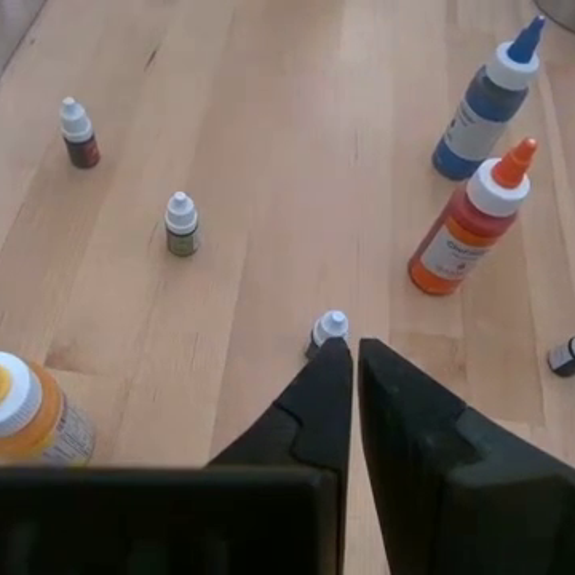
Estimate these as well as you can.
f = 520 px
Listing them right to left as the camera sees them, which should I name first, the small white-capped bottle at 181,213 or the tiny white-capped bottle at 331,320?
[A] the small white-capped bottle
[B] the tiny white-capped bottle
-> B
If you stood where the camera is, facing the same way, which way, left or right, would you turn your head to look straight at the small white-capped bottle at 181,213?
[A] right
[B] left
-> B
